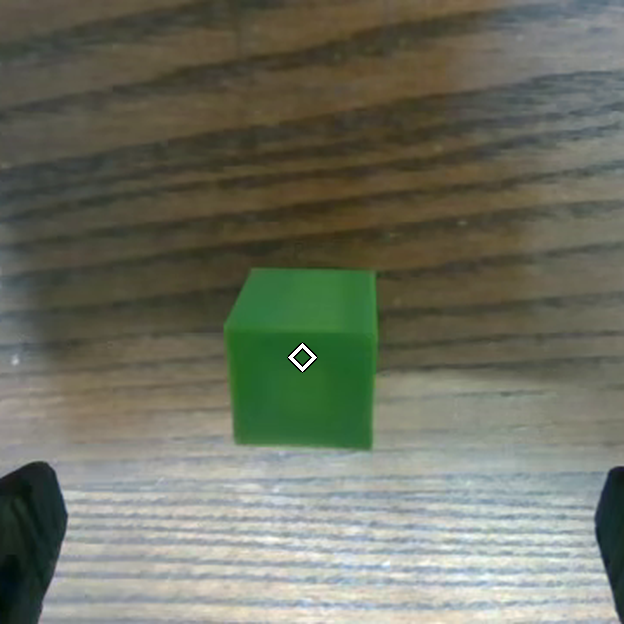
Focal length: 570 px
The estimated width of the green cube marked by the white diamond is 1.0 inches.
